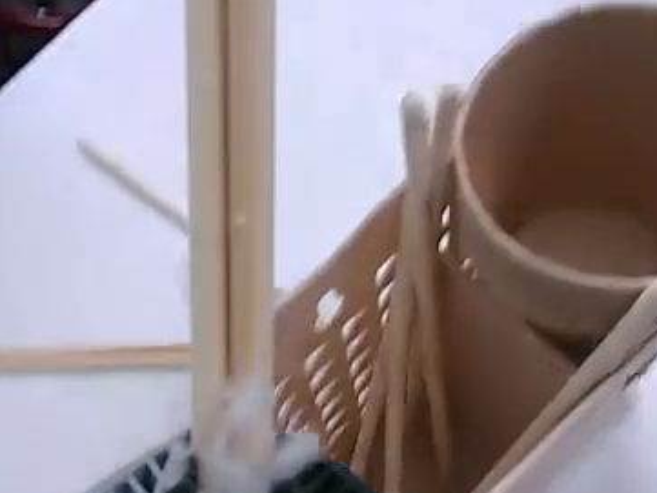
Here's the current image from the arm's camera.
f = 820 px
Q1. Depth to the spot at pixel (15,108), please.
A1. Roughly 0.47 m.

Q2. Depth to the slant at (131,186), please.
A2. Roughly 0.43 m.

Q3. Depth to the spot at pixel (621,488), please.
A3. Roughly 0.34 m.

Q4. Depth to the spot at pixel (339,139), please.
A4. Roughly 0.44 m.

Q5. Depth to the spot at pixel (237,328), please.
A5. Roughly 0.12 m.

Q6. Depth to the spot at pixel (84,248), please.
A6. Roughly 0.42 m.

